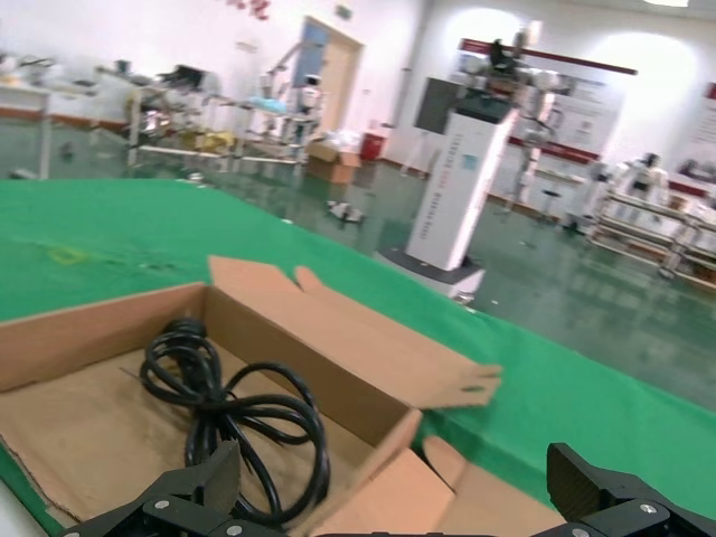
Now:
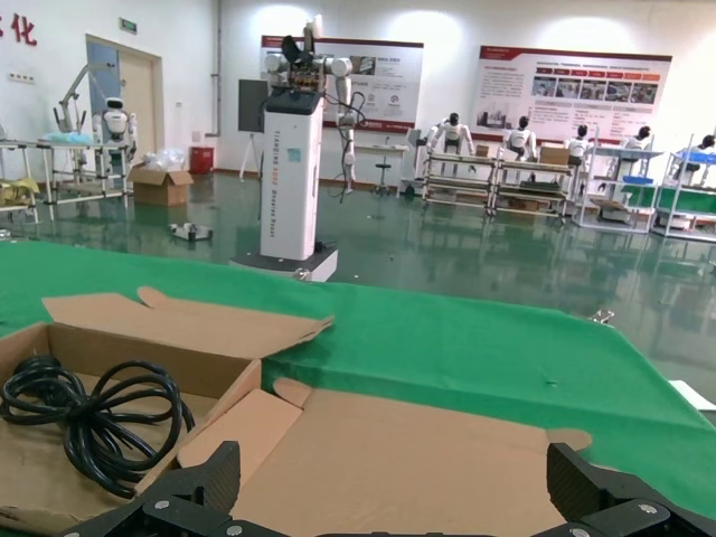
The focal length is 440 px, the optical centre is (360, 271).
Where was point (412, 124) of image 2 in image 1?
[597, 156]
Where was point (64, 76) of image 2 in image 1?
[278, 50]
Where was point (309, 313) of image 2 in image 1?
[467, 351]
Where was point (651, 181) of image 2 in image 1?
out of view
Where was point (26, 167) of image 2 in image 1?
[228, 122]
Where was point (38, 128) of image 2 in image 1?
[246, 90]
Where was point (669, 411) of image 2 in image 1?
out of view
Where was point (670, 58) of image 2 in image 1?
out of view
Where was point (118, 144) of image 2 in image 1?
[305, 117]
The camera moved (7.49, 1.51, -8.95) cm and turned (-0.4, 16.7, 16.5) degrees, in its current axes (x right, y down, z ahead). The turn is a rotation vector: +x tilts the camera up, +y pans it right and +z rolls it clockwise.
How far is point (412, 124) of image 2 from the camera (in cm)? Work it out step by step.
In image 1: (597, 156)
Lens distortion: small
With the camera's turn undone = (597, 156) rotated by (0.4, -16.7, -16.5) degrees = (415, 124)
Shift in x = 415 - 412 = 3 px, too small to triangulate
Estimated depth ≈ 632.3 cm
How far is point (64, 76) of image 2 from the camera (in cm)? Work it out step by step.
In image 1: (278, 50)
Lens distortion: small
With the camera's turn undone = (278, 50) rotated by (0.4, -16.7, -16.5) degrees = (63, 74)
Shift in y = 74 - 76 = -2 px, too small to triangulate
Estimated depth ≈ 489.9 cm
